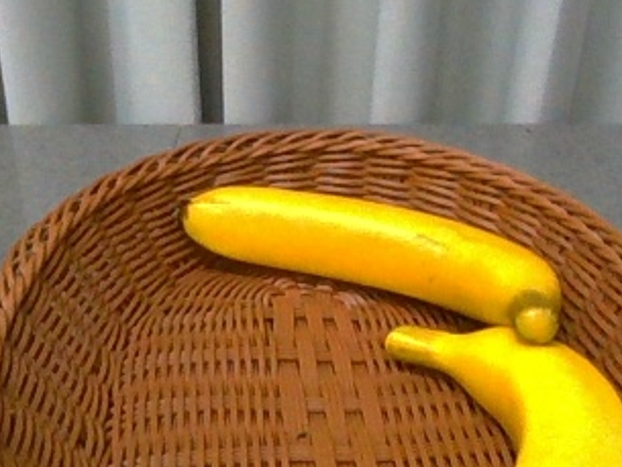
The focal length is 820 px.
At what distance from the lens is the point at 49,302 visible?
315 millimetres

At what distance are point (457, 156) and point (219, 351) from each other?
0.156 meters

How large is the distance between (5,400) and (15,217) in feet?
0.842

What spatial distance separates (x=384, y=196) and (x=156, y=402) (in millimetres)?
169

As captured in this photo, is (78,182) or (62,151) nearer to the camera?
(78,182)

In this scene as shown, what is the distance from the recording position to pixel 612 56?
67.4cm

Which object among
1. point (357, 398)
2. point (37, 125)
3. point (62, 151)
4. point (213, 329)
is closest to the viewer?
point (357, 398)

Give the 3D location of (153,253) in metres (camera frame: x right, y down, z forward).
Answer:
(-0.077, 0.010, 0.393)

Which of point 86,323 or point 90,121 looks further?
point 90,121

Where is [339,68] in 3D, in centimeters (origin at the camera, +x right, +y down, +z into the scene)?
(2.2, -13.4, 67.1)

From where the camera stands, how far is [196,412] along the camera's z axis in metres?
0.321

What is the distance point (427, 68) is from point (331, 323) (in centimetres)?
33.4

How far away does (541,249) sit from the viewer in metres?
0.374

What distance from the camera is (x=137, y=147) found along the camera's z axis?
0.591m

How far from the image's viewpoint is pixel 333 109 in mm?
688

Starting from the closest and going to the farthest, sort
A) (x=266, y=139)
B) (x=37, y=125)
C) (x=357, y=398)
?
(x=357, y=398)
(x=266, y=139)
(x=37, y=125)

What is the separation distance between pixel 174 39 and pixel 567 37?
298 millimetres

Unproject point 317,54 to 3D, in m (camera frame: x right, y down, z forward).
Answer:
(0.004, -0.144, 0.664)

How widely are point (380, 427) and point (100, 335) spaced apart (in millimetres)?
124

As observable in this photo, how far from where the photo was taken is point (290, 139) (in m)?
0.430

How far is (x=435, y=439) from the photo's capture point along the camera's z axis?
31.6 cm

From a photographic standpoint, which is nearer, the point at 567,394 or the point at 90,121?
the point at 567,394

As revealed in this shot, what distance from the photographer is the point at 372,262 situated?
378 mm
